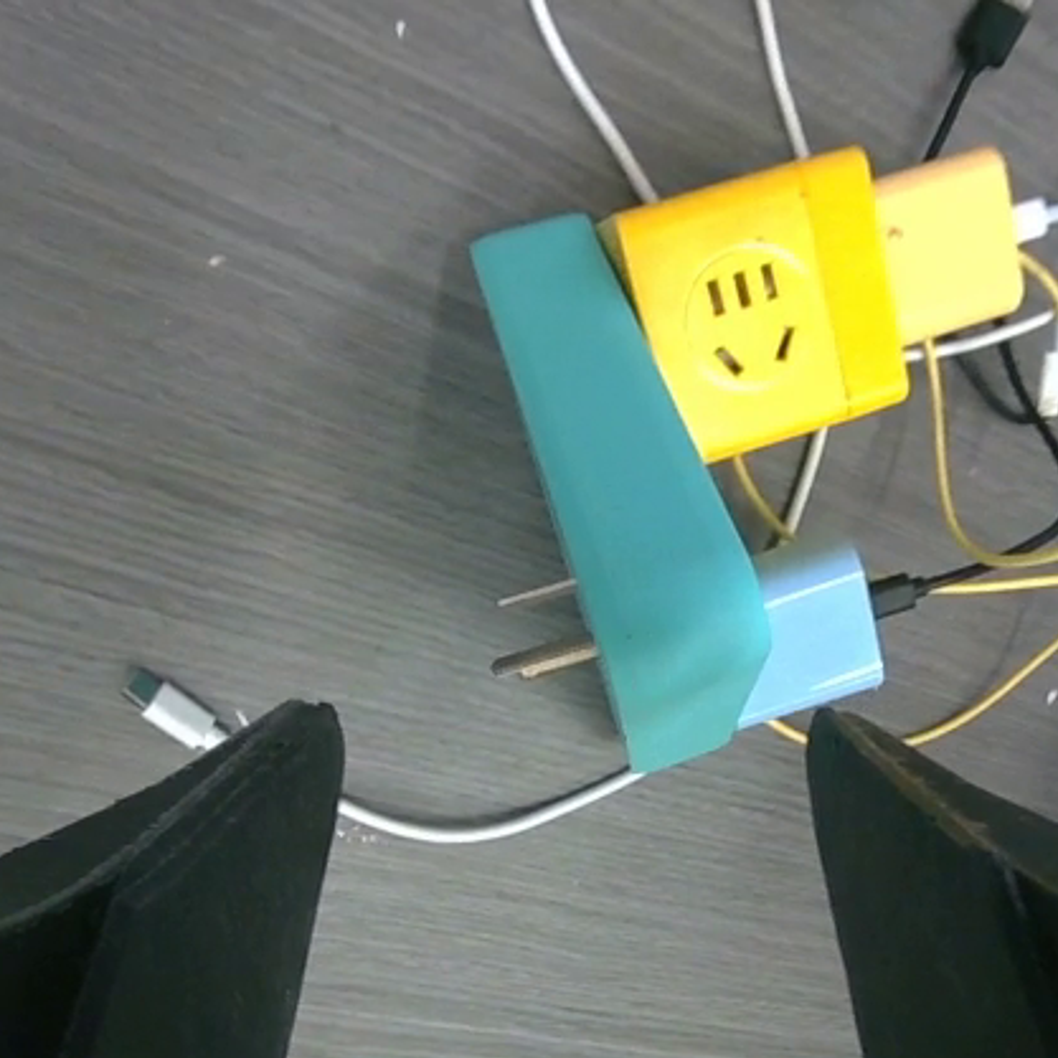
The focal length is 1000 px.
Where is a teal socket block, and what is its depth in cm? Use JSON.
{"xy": [673, 610], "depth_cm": 17.2}
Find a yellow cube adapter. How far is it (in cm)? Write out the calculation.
Pixel: (757, 285)
Edge pixels: (730, 182), (805, 432)
Size in the image = √((805 - 730)² + (432 - 182)²) = 261 px
Real size ≈ 5.8 cm
Distance = focal length · real size / size in the image = 1000 · 5.8 / 261 = 22.2 cm
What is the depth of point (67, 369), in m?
0.232
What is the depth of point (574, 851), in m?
0.309
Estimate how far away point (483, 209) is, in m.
0.258
